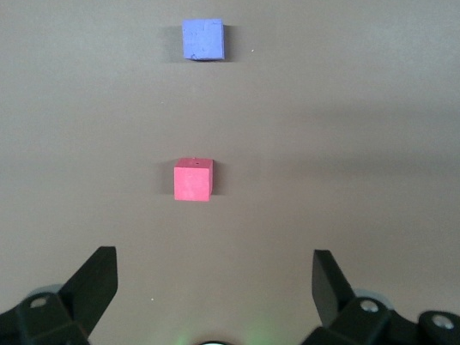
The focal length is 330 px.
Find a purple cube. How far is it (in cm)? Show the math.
Pixel: (202, 33)
Edges: (203, 19), (203, 60)
Size in pixels = 60 − 19 = 41 px
Actual size ≈ 6.2 cm
Depth = focal length × actual size / size in pixels = 330 × 6.2 / 41 = 49.9 cm
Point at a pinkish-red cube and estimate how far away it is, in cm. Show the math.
Pixel: (192, 171)
Edges: (193, 158), (193, 200)
Size in pixels = 200 − 158 = 42 px
Actual size ≈ 7.5 cm
Depth = focal length × actual size / size in pixels = 330 × 7.5 / 42 = 58.9 cm
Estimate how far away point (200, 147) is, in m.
0.61
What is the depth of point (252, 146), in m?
0.60
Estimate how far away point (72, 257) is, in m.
0.66
